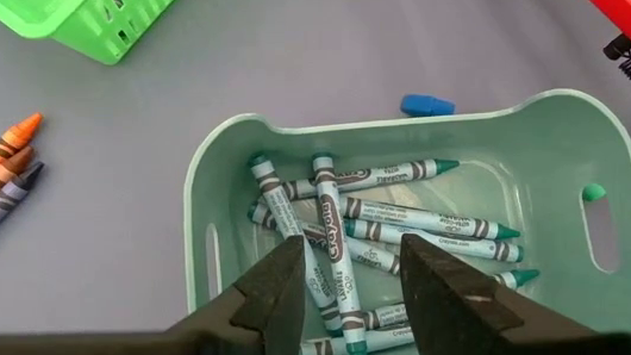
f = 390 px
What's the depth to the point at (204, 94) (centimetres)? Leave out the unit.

19.0

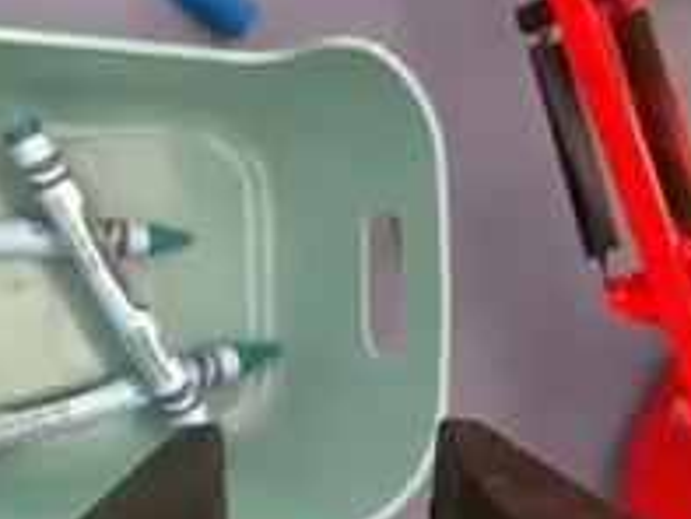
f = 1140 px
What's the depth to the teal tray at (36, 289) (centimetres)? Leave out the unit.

25.6

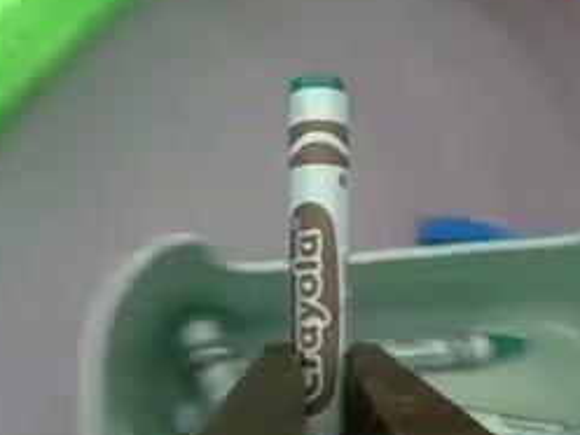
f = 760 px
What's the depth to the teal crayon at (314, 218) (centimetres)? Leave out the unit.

9.9

